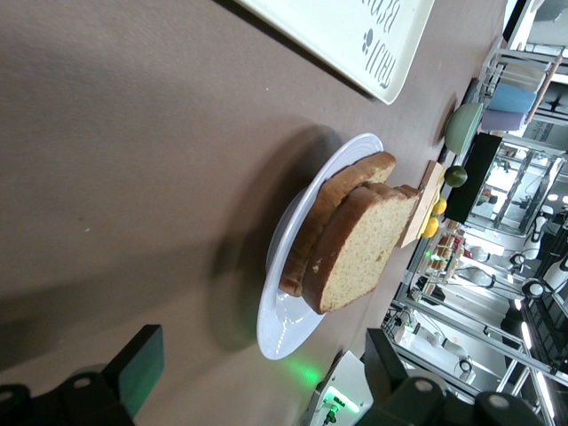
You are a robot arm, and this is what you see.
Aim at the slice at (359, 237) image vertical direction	Up.
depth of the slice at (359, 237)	24.9 centimeters.
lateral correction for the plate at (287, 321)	Right.
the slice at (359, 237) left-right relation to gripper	Right.
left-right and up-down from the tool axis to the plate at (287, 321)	Right 1.0 centimeters; down 4.9 centimeters.
